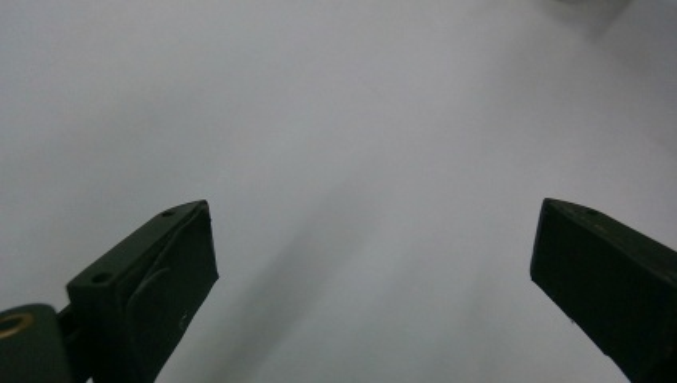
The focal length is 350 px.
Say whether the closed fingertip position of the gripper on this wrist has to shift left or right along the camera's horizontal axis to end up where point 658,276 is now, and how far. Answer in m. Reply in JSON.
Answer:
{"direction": "right", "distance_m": 0.047}

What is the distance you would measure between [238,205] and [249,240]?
0.018 meters

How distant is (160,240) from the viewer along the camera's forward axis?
69 mm

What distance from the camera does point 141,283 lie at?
62 mm

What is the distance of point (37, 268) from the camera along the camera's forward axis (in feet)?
0.439

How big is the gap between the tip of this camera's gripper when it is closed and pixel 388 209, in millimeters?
64

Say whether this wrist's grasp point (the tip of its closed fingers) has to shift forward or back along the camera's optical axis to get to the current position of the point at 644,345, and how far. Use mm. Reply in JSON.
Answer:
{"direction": "back", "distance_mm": 50}

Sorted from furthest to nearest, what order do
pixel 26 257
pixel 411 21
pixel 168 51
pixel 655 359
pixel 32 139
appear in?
1. pixel 411 21
2. pixel 168 51
3. pixel 32 139
4. pixel 26 257
5. pixel 655 359

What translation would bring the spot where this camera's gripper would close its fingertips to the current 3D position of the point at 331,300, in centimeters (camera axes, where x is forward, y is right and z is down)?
(3.7, -1.3, 4.0)

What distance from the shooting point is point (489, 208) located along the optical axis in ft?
0.617

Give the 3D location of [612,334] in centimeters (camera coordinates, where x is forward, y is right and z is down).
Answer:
(7.0, 5.6, 2.9)

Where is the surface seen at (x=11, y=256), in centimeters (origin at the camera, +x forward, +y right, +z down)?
(13.4, -12.7, 2.5)

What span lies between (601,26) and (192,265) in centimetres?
36.8

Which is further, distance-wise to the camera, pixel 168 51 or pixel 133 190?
pixel 168 51

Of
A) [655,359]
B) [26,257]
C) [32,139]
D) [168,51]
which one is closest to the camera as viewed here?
[655,359]

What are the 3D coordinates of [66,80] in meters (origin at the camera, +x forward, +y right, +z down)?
(0.171, -0.136, -0.056)

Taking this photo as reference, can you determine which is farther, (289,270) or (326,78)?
(326,78)

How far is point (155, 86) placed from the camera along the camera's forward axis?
180mm

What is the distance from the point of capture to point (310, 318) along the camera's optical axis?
0.478 ft

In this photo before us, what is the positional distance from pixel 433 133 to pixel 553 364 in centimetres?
13.0

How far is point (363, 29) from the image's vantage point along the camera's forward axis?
0.757 ft

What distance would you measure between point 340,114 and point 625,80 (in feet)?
0.768

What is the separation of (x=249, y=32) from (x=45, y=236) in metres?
0.149

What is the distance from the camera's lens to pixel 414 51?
23.1 cm

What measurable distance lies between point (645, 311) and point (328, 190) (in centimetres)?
12.8

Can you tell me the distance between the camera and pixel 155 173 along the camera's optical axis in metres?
0.160

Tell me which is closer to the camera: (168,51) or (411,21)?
(168,51)
